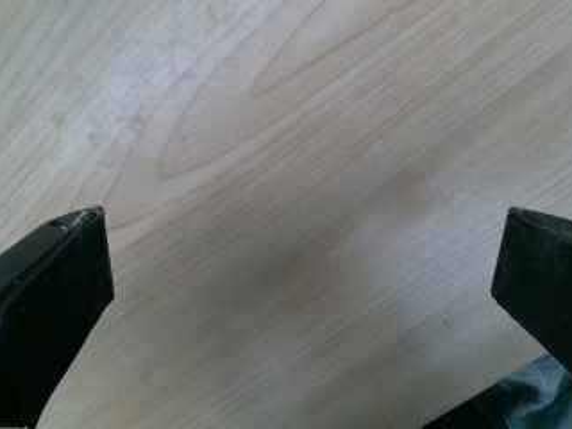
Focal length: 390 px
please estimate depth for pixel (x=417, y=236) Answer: 126 mm.
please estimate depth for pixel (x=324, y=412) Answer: 144 mm.
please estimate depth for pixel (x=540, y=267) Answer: 81 mm.
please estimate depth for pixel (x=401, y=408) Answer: 143 mm.
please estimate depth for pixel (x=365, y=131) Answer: 119 mm.
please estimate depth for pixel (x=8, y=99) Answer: 117 mm.
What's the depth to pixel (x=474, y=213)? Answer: 124 mm.
